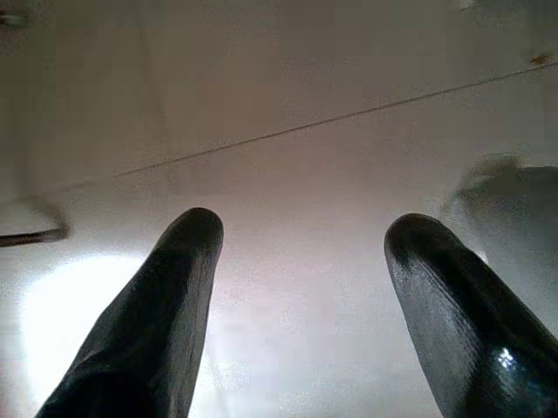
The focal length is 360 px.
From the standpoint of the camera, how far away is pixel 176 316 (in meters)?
0.062

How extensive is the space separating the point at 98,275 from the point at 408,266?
2.270 ft

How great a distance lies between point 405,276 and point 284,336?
0.537 meters

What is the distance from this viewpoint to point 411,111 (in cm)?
51.4

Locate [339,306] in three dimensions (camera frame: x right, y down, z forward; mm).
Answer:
(91, 154, 558)

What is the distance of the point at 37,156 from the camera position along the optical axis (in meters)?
0.784

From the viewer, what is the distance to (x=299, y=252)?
564 millimetres

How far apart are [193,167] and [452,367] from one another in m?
0.563

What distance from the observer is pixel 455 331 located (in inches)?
2.56

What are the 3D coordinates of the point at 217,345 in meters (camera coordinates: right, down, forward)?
(-0.111, 0.236, 0.615)

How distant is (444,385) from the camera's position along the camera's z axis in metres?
0.072

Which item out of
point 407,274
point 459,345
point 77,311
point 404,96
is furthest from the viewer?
point 77,311

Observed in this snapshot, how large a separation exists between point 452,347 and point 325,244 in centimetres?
48.9

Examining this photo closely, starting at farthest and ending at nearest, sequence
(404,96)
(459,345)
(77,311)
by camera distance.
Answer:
(77,311) → (404,96) → (459,345)

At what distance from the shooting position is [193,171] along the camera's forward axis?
59.2 centimetres

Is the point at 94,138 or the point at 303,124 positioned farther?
the point at 94,138

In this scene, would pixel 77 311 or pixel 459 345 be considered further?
pixel 77 311

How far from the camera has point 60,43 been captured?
81.1 centimetres

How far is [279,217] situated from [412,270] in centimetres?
48.4

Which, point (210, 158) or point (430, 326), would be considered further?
point (210, 158)

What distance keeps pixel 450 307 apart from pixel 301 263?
50.3cm

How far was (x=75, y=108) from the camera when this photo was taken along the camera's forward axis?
78.1 cm

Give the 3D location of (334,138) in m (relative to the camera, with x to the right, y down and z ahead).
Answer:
(0.080, -0.106, 0.540)
